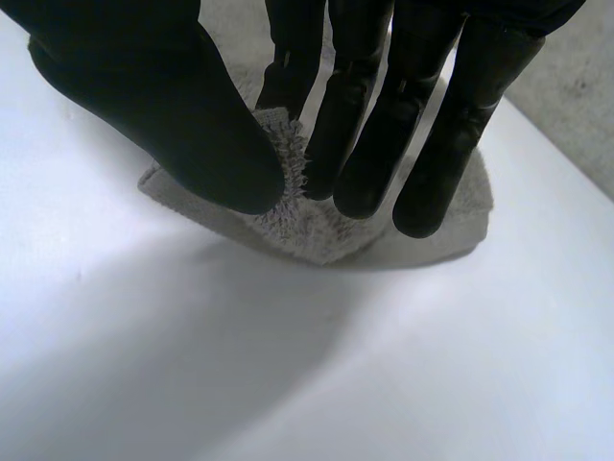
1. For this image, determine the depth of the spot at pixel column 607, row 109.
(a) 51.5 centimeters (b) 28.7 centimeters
a
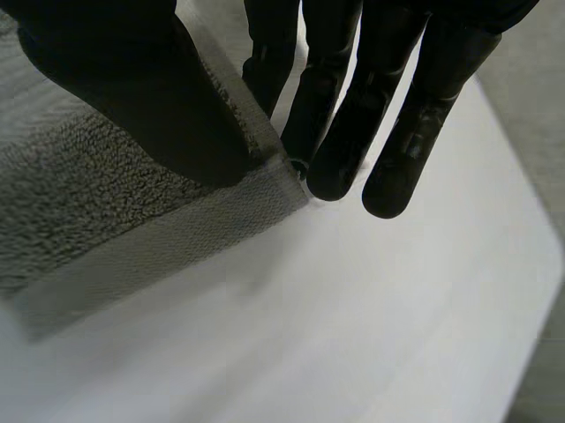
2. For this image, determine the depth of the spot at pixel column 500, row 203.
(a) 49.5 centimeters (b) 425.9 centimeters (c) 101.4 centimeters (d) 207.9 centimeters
a
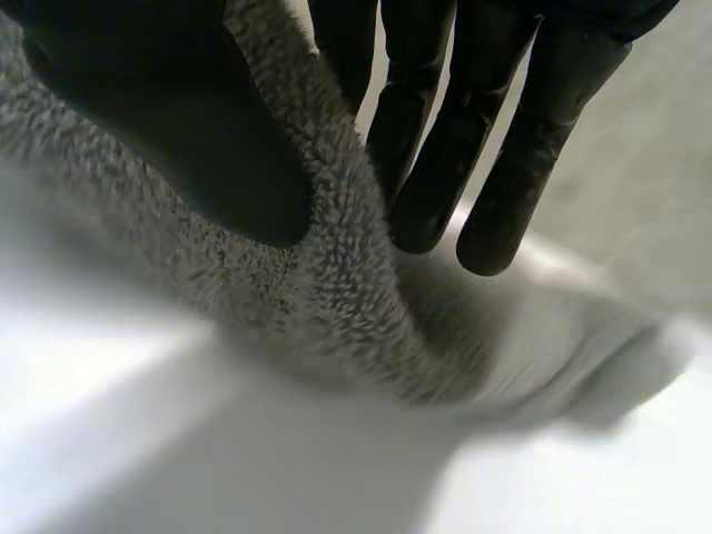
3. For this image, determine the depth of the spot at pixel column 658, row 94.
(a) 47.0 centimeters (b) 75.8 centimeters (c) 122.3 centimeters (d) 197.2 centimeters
a
